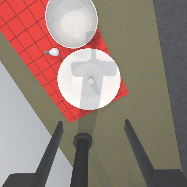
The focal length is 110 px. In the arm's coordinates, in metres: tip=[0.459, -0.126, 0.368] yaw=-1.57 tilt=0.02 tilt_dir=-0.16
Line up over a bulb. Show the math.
Bulb: at (53, 52)
Spot straight below the gripper: (92, 72)
Offset right in the picture ~ -0.126 m
Offset up in the picture ~ 0.074 m
Picture right, in the arm's axes = (cos(yaw), sin(yaw)) = (cos(-1.57), sin(-1.57)) = (0.001, -1.000)
Picture up, in the arm's axes = (-sin(yaw), cos(yaw)) = (1.000, 0.001)
Move = offset right * picture right + offset up * picture up = -0.126 * (0.001, -1.000) + 0.074 * (1.000, 0.001) = (0.074, 0.126) m
New position = tip + move = (0.459, -0.126) + (0.074, 0.126) = (0.533, 0.000) m
Length of the move = sqrt(0.074**2 + 0.126**2) = 0.146 m
Already lined up (within 0.02 m)? 0.146 >= 0.02, so no
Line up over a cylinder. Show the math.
Cylinder: at (90, 80)
Spot straight below the gripper: (92, 72)
Offset right in the picture ~ -0.004 m
Offset up in the picture ~ -0.017 m
Picture right, in the arm's axes = (cos(yaw), sin(yaw)) = (cos(-1.57), sin(-1.57)) = (0.001, -1.000)
Picture up, in the arm's axes = (-sin(yaw), cos(yaw)) = (1.000, 0.001)
Move = offset right * picture right + offset up * picture up = -0.004 * (0.001, -1.000) + (-0.017) * (1.000, 0.001) = (-0.017, 0.004) m
New position = tip + move = (0.459, -0.126) + (-0.017, 0.004) = (0.442, -0.122) m
Length of the move = sqrt((-0.017)**2 + 0.004**2) = 0.017 m
Already lined up (within 0.02 m)? 0.017 < 0.02, so yes
